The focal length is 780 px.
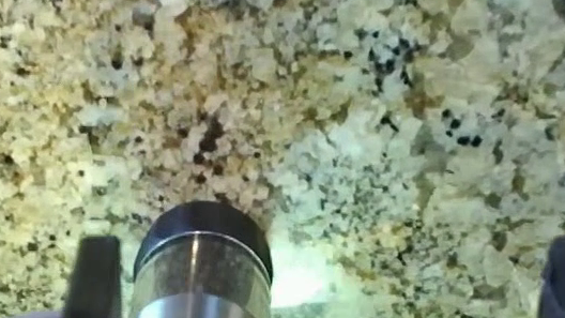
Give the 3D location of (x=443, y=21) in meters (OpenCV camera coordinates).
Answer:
(0.063, -0.055, 0.329)

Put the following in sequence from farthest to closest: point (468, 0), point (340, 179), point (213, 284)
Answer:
point (340, 179) > point (468, 0) > point (213, 284)

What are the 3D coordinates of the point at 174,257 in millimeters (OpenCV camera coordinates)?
(-43, 39, 306)

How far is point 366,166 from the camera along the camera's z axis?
0.35 m

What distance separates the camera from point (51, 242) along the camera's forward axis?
35.8cm

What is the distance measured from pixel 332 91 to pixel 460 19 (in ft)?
0.19

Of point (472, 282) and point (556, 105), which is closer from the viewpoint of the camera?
point (556, 105)

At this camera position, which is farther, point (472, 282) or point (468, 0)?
point (472, 282)

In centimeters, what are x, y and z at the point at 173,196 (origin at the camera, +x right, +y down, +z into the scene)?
(-4.9, 1.7, 35.1)

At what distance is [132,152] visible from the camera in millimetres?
343

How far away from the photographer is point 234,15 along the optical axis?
32.3 centimetres

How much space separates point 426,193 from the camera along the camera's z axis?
1.170 feet

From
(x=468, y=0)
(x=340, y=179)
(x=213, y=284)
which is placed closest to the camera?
(x=213, y=284)

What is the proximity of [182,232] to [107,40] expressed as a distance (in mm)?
86

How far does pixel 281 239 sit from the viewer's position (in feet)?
1.19

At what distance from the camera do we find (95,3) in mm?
319

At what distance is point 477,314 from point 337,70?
5.45 inches

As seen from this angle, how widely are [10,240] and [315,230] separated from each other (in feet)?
0.47

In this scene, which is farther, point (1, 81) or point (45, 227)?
point (45, 227)

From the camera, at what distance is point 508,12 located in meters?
0.33

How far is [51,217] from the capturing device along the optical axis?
35.3 centimetres

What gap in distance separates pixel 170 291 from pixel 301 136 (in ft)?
0.32

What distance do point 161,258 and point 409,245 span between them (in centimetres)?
12.0
